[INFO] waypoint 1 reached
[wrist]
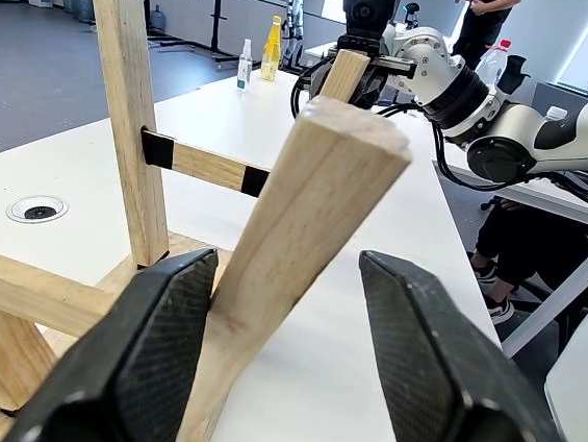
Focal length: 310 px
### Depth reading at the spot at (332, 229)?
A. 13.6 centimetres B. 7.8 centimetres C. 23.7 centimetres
B

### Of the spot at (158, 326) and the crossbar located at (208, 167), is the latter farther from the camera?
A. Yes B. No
A

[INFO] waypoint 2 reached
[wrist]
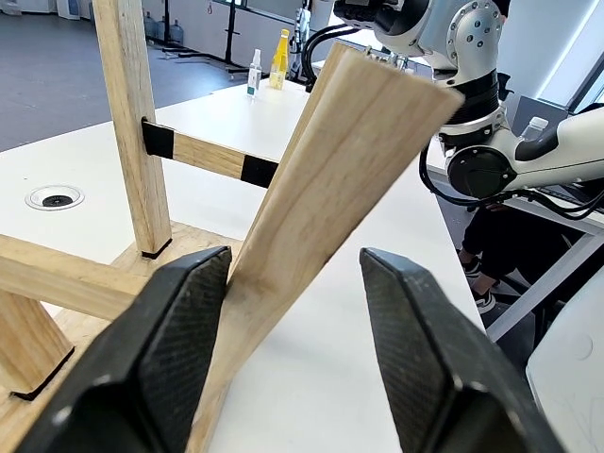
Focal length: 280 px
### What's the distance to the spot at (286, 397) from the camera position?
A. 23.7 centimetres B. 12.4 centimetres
A

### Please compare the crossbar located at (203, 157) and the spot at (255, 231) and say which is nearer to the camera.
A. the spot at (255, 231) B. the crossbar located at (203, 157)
A

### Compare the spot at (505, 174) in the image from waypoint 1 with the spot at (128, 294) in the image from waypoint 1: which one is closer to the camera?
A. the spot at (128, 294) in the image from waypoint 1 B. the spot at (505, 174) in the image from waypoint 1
A

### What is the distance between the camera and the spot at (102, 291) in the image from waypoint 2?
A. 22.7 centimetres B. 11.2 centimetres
B

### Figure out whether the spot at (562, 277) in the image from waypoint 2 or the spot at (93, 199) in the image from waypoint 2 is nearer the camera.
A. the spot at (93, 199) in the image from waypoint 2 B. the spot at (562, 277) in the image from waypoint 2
A

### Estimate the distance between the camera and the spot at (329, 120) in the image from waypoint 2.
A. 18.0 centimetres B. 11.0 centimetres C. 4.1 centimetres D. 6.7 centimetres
D

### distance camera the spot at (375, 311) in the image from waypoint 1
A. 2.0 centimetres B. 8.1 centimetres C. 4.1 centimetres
B

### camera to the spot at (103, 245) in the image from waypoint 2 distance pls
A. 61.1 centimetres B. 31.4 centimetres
B

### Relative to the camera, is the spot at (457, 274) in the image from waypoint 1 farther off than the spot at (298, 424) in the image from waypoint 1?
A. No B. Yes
B

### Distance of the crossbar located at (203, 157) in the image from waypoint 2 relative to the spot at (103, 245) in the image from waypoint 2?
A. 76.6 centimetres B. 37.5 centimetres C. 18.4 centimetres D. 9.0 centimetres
C

